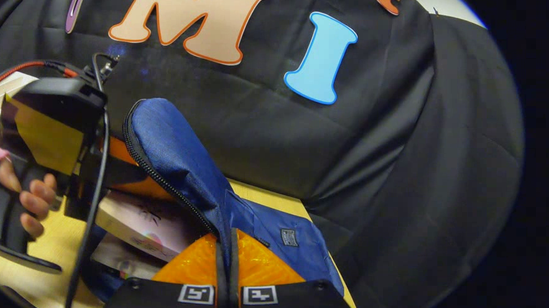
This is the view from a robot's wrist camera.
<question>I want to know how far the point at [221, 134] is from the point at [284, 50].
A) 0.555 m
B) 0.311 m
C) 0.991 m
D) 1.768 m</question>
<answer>B</answer>
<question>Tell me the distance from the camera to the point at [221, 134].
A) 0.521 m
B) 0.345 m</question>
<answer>A</answer>
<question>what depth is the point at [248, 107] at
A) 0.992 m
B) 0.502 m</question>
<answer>B</answer>
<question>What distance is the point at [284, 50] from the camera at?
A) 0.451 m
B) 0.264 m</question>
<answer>A</answer>
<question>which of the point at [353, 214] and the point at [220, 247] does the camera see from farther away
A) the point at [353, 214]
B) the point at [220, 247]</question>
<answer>A</answer>
